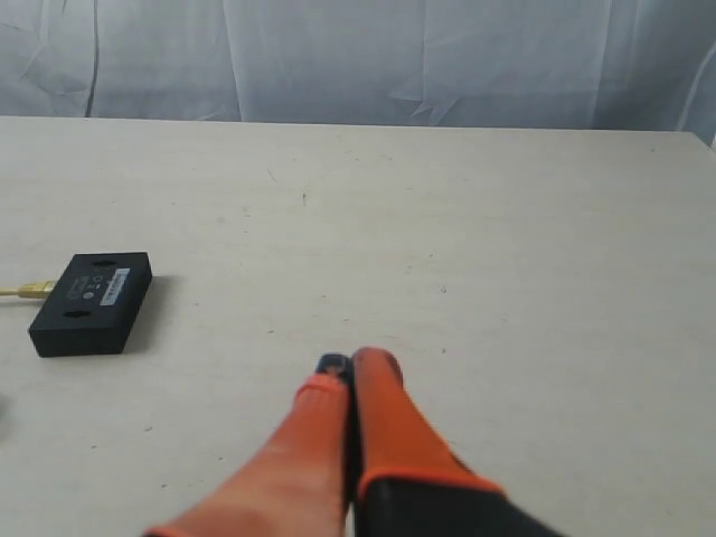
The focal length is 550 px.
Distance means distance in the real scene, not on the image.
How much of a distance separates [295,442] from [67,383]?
12.34 inches

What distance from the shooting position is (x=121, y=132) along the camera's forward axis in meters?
0.65

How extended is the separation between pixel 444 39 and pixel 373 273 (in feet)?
1.26

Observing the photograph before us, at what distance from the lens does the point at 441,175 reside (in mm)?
568

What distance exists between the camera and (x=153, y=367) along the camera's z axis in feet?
1.15

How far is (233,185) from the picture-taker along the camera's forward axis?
0.55m

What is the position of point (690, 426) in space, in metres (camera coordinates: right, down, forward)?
(0.190, 0.103, 0.316)

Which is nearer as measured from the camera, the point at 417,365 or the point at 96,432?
the point at 96,432

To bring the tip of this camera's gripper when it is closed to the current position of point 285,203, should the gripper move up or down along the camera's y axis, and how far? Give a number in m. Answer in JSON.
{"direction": "up", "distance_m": 0.072}

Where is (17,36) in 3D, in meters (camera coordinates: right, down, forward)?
(-0.432, -0.266, 0.708)

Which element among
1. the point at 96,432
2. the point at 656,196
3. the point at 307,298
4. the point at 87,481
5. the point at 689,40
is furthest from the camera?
the point at 689,40

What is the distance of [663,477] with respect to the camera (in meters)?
0.29

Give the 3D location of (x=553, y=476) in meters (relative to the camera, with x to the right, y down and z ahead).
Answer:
(0.102, 0.120, 0.290)

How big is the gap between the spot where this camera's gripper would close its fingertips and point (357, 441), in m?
0.02

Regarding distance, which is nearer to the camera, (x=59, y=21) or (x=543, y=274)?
(x=543, y=274)

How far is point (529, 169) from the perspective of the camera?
579 mm

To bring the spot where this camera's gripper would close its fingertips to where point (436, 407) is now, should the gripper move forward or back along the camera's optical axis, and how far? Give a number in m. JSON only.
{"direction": "forward", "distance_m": 0.205}

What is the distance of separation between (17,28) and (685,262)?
2.596 ft

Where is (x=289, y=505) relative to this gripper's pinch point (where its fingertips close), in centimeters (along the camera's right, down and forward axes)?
(-0.7, -0.2, -5.6)

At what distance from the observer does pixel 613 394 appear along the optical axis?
33.5cm

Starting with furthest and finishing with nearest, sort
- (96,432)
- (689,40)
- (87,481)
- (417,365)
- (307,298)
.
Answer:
(689,40)
(307,298)
(417,365)
(96,432)
(87,481)

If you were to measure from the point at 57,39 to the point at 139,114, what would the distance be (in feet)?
0.42

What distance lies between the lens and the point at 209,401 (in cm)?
32.8

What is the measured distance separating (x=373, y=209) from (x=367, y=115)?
0.27 metres

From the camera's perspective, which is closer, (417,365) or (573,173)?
(417,365)

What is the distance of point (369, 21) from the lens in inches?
26.47

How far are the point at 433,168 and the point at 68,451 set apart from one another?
41.3 centimetres
